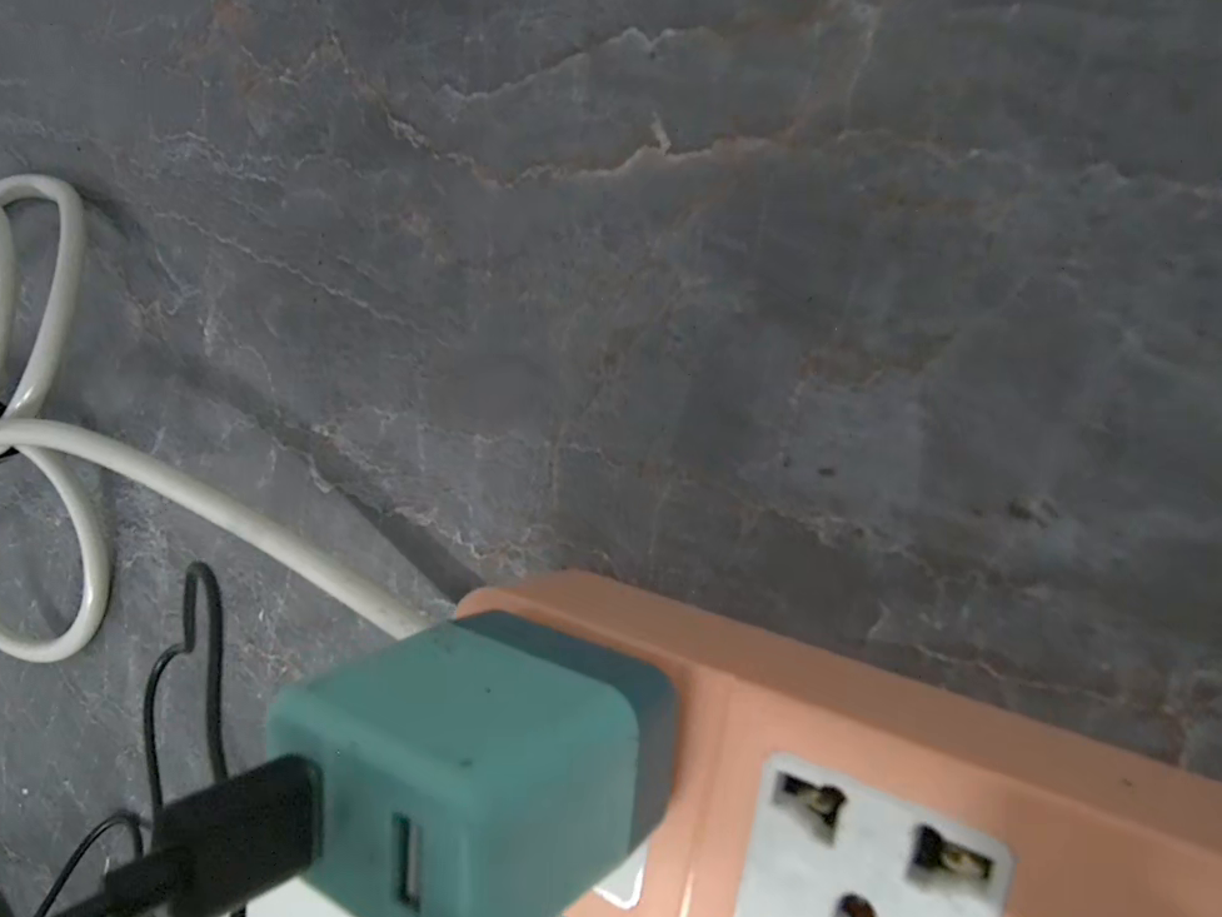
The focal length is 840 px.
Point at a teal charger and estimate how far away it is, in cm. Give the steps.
Pixel: (485, 743)
Opposite edges: (315, 861), (677, 712)
Apparent size = √((677 − 315)² + (861 − 712)²) = 391 px
Actual size ≈ 5.3 cm
Depth = focal length × actual size / apparent size = 840 × 5.3 / 391 = 11.4 cm
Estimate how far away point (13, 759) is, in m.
0.32
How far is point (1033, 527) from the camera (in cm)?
13.0
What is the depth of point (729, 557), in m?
0.16
